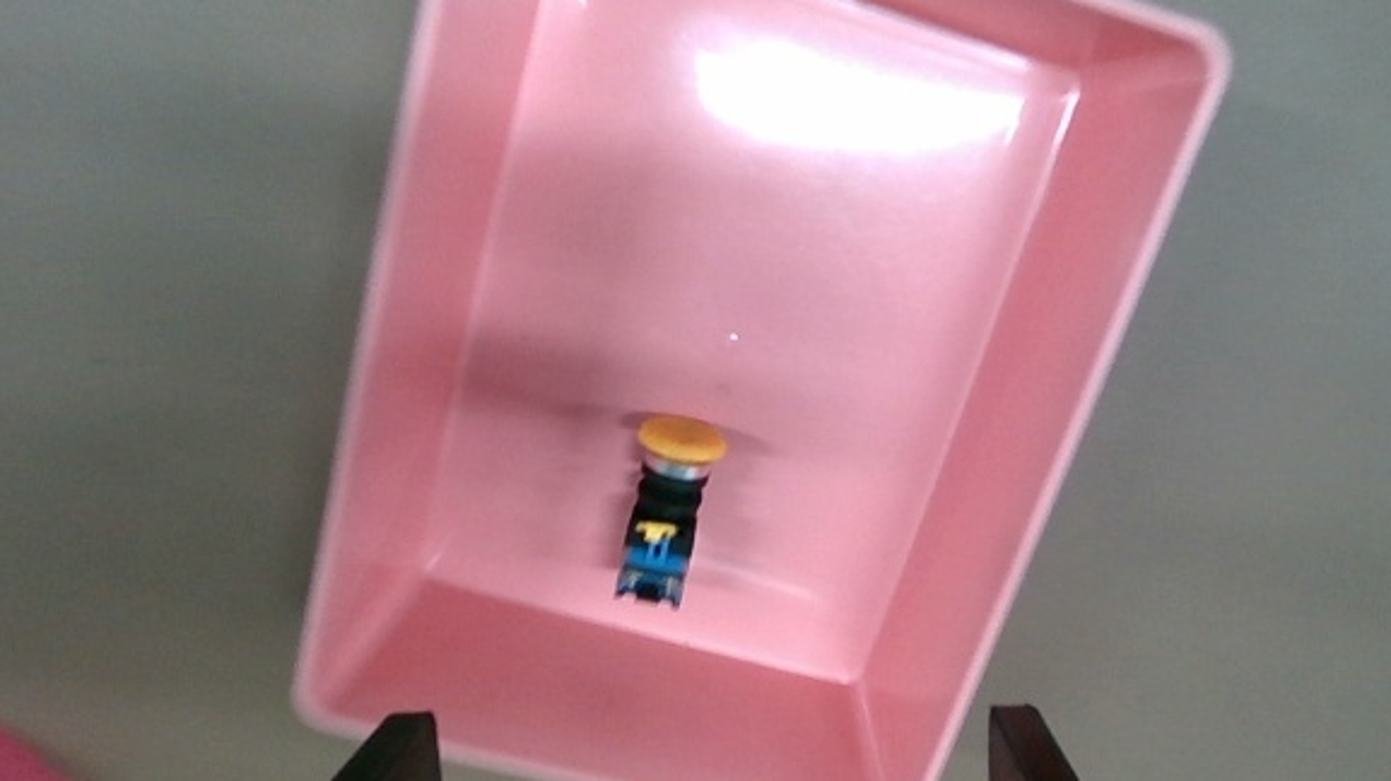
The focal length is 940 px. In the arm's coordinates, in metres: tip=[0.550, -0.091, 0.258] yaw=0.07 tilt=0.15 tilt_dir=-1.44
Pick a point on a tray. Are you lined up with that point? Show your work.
Tray: at (425, 263)
Spot straight below the gripper: (740, 367)
Offset right in the image ~ -0.112 m
Offset up in the image ~ 0.055 m
Image right, in the arm's axes = (cos(yaw), sin(yaw)) = (cos(0.07), sin(0.07)) = (0.998, 0.070)
Image up, in the arm's axes = (-sin(yaw), cos(yaw)) = (-0.070, 0.998)
Move = offset right * image right + offset up * image up = -0.112 * (0.998, 0.070) + 0.055 * (-0.070, 0.998) = (-0.116, 0.047) m
Target = tip + move = (0.550, -0.091) + (-0.116, 0.047) = (0.434, -0.044) m
Length of the move = sqrt((-0.116)**2 + 0.047**2) = 0.125 m
Lined up (within 0.02 m)? 0.125 >= 0.02, so no
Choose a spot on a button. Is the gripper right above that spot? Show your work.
Button: at (671, 517)
Spot straight below the gripper: (740, 367)
Offset right in the image ~ -0.029 m
Offset up in the image ~ -0.056 m
Image right, in the arm's axes = (cos(yaw), sin(yaw)) = (cos(0.07), sin(0.07)) = (0.998, 0.070)
Image up, in the arm's axes = (-sin(yaw), cos(yaw)) = (-0.070, 0.998)
Move = offset right * image right + offset up * image up = -0.029 * (0.998, 0.070) + (-0.056) * (-0.070, 0.998) = (-0.025, -0.058) m
Target = tip + move = (0.550, -0.091) + (-0.025, -0.058) = (0.525, -0.149) m
Length of the move = sqrt((-0.025)**2 + (-0.058)**2) = 0.063 m
Lined up (within 0.02 m)? 0.063 >= 0.02, so no
